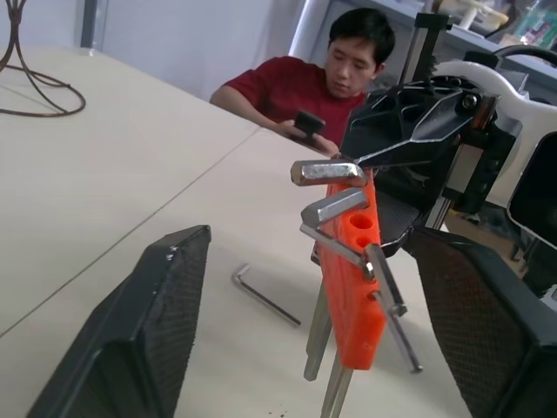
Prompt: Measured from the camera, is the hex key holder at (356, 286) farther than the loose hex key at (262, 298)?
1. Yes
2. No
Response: 2

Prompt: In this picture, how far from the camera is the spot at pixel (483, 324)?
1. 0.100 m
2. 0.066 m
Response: 2

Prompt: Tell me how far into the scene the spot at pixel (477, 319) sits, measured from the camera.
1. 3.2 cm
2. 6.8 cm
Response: 2

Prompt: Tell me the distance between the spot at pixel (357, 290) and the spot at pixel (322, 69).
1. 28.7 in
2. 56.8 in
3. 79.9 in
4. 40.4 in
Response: 4

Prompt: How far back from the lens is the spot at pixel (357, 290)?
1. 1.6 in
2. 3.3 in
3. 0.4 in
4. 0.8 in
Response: 2

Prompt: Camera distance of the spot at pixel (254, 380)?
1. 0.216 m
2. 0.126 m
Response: 1

